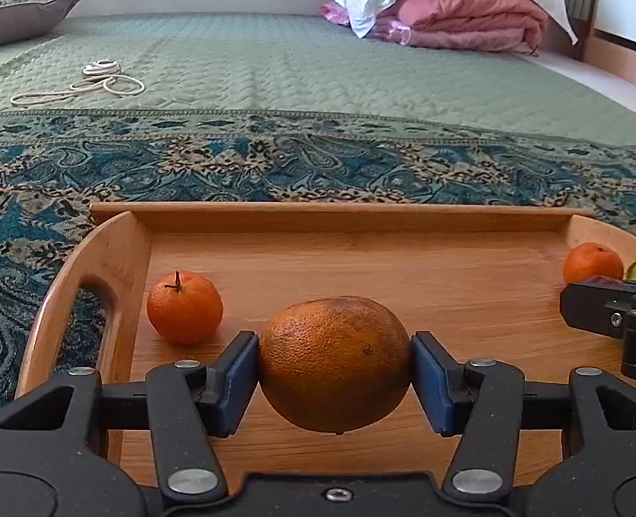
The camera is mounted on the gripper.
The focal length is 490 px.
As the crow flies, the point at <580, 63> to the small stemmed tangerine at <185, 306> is one hundred sixty-six centimetres.
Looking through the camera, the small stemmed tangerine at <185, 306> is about twenty-one centimetres away.
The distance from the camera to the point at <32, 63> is seventy-two centimetres.
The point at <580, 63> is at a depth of one hundred thirty-nine centimetres.
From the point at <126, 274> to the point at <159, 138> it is twenty-four centimetres.
